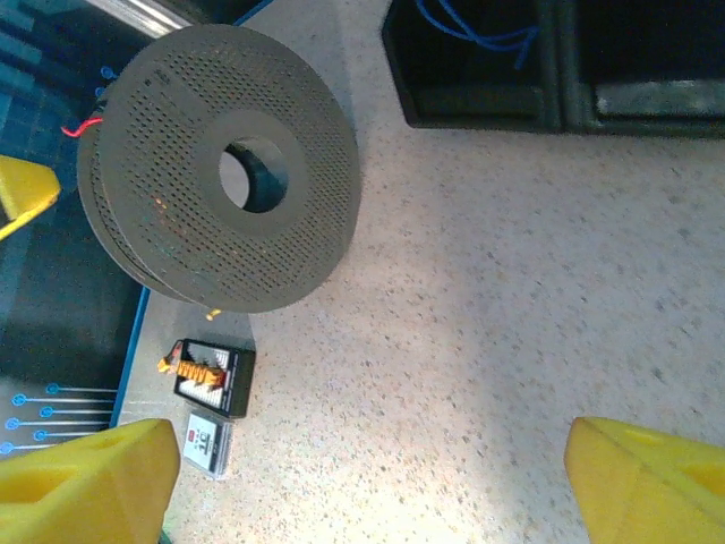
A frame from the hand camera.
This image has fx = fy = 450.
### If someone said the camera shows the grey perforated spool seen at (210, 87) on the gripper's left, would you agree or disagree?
agree

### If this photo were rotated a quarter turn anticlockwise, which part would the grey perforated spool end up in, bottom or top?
bottom

